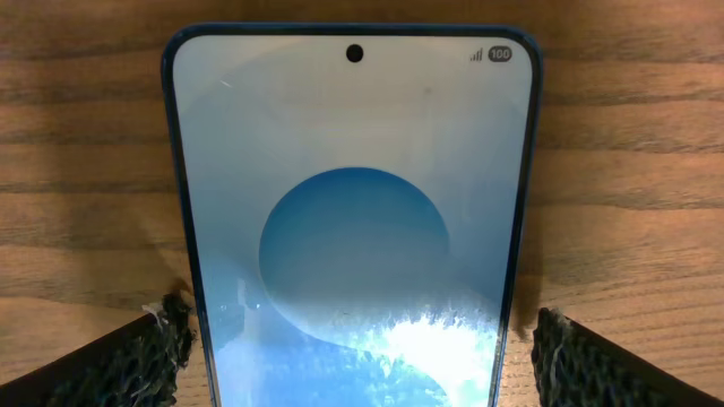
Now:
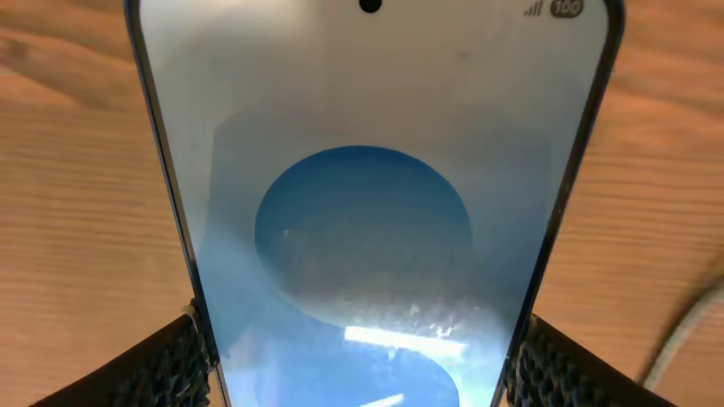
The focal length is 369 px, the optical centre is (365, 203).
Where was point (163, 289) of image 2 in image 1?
out of view
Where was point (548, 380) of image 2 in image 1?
on the gripper
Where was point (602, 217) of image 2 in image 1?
[647, 354]
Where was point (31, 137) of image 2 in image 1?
out of view
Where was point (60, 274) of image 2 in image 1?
out of view
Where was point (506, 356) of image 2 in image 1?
moved
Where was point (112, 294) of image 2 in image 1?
out of view
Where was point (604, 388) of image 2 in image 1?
on the gripper
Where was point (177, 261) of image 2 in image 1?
out of view
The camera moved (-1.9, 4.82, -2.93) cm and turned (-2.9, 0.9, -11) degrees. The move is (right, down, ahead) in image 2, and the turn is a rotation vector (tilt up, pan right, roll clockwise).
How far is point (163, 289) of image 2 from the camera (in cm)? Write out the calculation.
In image 1: out of view, so can't triangulate
Depth ≈ 15.1 cm
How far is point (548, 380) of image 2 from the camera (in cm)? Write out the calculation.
In image 1: it moves with the camera, so can't triangulate
Depth ≈ 7.8 cm
